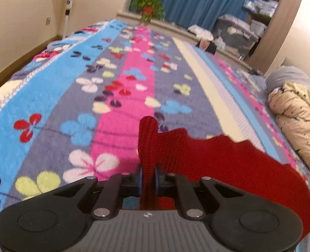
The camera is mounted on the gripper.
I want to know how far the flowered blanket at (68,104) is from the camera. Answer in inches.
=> It's about 11.0 inches away.
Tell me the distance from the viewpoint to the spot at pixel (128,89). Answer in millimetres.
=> Roughly 400 millimetres from the viewpoint.
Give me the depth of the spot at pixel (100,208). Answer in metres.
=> 0.060 metres or so.
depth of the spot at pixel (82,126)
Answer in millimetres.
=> 258 millimetres from the camera.
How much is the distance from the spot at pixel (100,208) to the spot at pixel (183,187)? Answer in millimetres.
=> Around 45 millimetres.
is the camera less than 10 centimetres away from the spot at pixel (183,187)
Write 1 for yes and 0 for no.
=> 1
